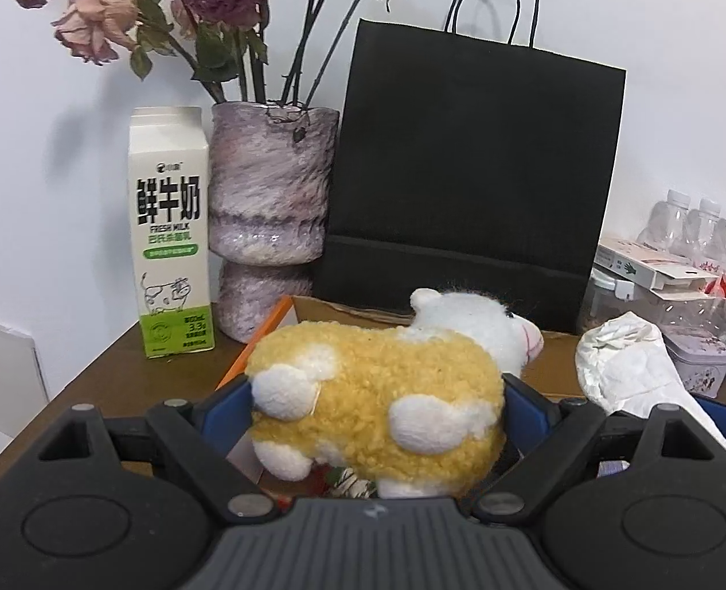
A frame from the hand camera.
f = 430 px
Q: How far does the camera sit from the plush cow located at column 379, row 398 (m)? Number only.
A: 0.126
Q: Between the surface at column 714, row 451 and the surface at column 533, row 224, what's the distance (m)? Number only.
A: 0.323
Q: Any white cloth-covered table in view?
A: no
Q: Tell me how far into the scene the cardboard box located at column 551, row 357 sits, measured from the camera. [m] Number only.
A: 0.377
